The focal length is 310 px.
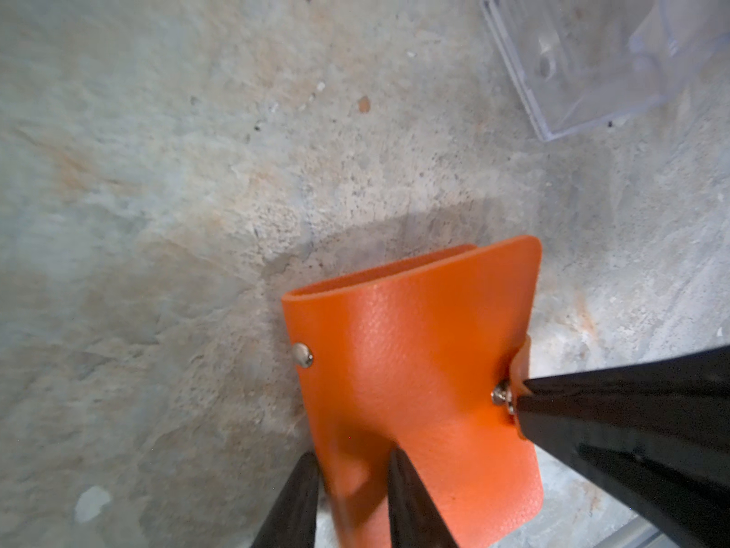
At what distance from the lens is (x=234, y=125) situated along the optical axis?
0.073m

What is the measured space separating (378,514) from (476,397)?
0.045m

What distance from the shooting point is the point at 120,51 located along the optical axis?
0.063 m

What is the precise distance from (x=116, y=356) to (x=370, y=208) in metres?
0.073

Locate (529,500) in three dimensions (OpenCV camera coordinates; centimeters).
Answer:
(6.2, 8.0, 11.4)

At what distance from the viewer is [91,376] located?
0.222 ft

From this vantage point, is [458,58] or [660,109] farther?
[660,109]

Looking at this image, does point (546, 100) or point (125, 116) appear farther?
point (546, 100)

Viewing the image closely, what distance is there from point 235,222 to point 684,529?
0.418 ft

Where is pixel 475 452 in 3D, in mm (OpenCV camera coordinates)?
(36, 55, 100)

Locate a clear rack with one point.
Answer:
(593, 71)

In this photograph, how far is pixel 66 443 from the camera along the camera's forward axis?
0.067 metres

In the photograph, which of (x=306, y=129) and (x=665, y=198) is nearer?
(x=306, y=129)

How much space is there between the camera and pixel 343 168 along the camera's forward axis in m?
0.085

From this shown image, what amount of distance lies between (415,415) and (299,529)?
40 millimetres

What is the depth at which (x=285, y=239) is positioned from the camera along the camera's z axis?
0.081m

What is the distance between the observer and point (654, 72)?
13.0cm

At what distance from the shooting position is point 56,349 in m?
0.064
